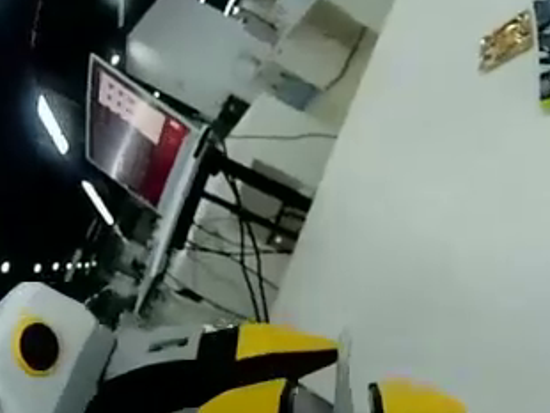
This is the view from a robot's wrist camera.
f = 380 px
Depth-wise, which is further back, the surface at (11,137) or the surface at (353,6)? the surface at (11,137)
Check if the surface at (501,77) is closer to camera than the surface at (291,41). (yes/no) yes
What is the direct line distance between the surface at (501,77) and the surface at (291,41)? 3.65 m
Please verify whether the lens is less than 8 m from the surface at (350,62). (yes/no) yes
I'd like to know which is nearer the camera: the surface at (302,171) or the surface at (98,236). the surface at (302,171)
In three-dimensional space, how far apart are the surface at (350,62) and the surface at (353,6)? 0.92 m
